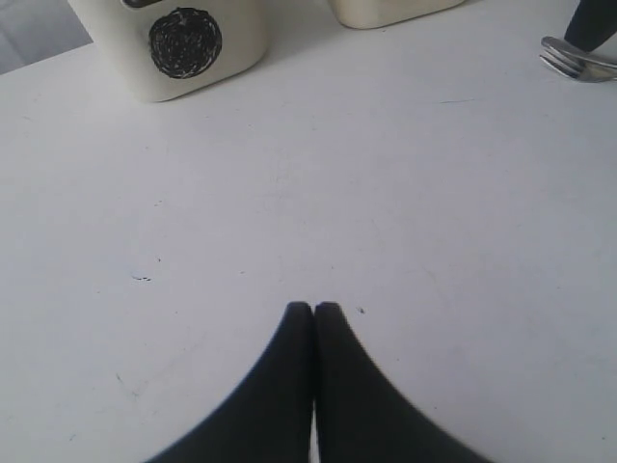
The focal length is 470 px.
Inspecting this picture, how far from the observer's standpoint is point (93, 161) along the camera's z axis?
1.423 feet

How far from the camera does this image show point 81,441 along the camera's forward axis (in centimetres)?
24.7

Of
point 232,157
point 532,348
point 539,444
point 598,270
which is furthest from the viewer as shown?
point 232,157

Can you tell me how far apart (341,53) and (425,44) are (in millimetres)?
81

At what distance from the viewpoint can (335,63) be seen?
0.47 metres

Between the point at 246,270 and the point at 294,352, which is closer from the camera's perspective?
the point at 294,352

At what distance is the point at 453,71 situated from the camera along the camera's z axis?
1.358ft

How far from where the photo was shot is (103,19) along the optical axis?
16.10 inches

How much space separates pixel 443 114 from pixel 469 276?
158 millimetres

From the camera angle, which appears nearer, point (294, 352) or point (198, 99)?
point (294, 352)

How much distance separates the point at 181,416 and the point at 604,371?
0.20m

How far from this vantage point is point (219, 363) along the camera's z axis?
0.26m

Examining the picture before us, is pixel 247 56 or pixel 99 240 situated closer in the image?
pixel 99 240

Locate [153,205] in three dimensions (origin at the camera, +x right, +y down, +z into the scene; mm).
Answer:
(-119, -3, 370)

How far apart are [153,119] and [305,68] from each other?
15.7cm

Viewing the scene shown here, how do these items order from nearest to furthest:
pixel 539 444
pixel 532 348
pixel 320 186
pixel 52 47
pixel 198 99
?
pixel 539 444 → pixel 532 348 → pixel 320 186 → pixel 198 99 → pixel 52 47

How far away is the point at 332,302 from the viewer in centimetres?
27.3

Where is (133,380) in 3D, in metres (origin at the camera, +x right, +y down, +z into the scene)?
(-0.096, 0.095, 0.266)

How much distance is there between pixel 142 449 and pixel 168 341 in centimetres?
5.9

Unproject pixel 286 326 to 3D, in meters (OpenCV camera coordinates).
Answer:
(-0.004, 0.025, 0.101)

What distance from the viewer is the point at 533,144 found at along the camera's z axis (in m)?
0.33

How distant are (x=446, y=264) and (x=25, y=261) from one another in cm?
30.1

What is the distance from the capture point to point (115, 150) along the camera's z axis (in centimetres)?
43.9
